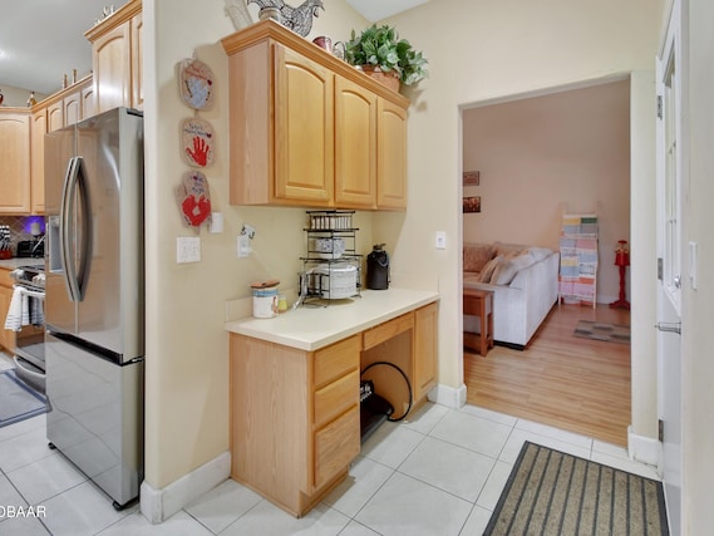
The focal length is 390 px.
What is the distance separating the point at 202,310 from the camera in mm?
1830

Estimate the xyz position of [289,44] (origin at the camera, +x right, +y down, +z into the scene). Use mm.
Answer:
(-322, -1061, 1853)

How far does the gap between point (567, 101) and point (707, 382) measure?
574 cm

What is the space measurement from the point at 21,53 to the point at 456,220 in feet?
13.3

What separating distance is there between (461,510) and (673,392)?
101 centimetres

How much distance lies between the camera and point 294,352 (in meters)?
1.68

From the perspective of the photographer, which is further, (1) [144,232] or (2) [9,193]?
(2) [9,193]

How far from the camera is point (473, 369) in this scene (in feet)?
11.6

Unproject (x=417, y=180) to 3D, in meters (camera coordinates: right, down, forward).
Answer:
(0.44, -0.64, 2.88)

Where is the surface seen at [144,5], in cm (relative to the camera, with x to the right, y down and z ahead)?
(-91, -113, 166)

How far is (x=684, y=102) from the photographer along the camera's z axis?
131cm

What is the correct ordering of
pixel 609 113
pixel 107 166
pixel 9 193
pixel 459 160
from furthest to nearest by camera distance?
pixel 609 113 → pixel 9 193 → pixel 459 160 → pixel 107 166

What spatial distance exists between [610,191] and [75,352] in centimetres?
718

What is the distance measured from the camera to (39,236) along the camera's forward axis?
4.33m

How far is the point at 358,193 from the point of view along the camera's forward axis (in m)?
2.36

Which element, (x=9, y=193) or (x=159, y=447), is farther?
(x=9, y=193)

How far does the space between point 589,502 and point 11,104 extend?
6.19 meters

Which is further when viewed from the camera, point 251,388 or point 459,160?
point 459,160

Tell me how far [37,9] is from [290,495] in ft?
11.7

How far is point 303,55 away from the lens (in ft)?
6.36

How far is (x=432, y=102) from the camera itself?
110 inches

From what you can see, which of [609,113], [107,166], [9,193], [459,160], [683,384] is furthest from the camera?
[609,113]

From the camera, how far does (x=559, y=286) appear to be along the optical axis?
6551 millimetres
